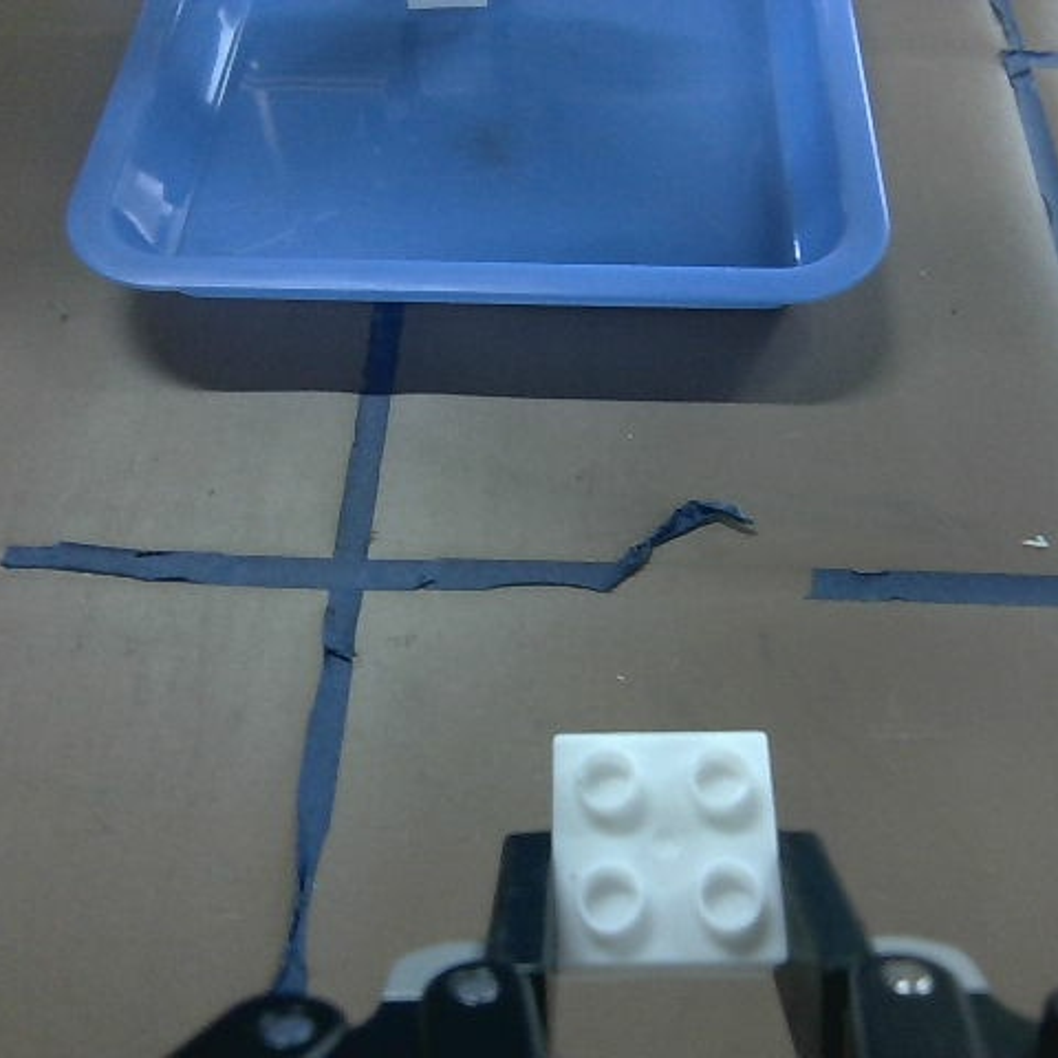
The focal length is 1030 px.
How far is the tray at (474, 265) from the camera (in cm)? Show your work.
Real span ≈ 26.1 cm
Edges: (89, 154), (878, 154)
Span in pixels = 878 − 89 = 789 px
Depth = focal length × real span / span in pixels = 1030 × 26.1 / 789 = 34.1 cm
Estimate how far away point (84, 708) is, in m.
0.278
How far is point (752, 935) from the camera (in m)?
0.140
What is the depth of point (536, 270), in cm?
31.4
